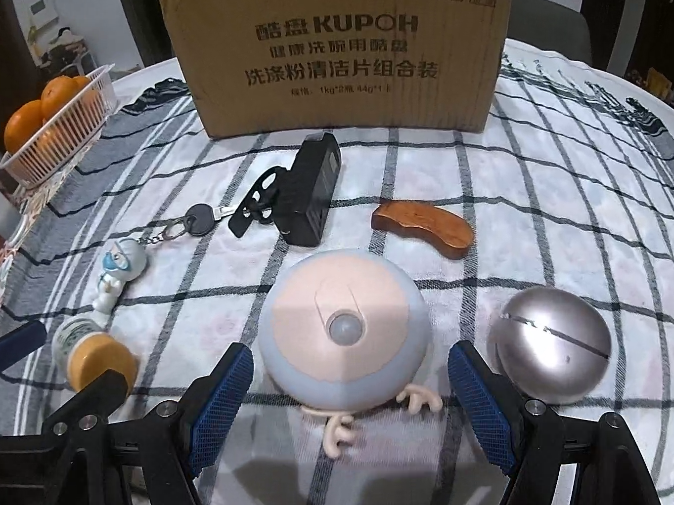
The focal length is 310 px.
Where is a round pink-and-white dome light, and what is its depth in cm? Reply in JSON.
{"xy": [345, 327], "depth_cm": 10.7}
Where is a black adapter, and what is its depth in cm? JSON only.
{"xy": [307, 188], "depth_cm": 15.3}
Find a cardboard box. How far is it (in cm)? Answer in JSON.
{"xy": [334, 43], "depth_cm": 15.8}
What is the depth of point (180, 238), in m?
0.177
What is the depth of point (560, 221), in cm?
16.5
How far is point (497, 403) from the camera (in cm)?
7.4
